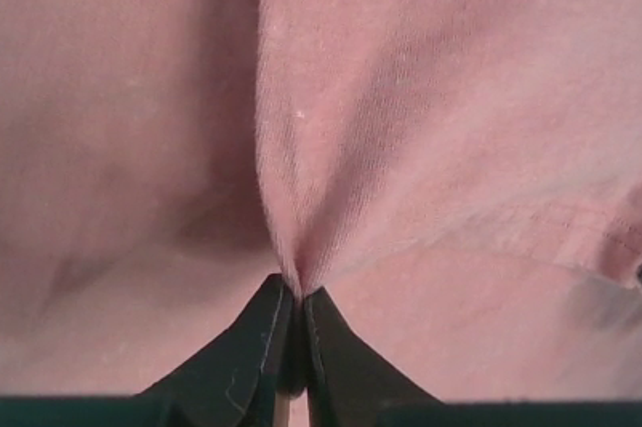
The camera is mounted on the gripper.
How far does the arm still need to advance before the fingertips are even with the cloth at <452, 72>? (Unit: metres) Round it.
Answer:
Around 0.05 metres to go.
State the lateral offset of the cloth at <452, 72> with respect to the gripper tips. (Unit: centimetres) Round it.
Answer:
For the cloth at <452, 72>: 4 centimetres right.
